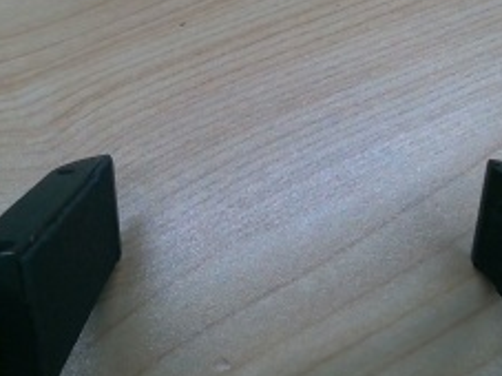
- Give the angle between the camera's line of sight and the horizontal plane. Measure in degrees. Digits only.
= 67
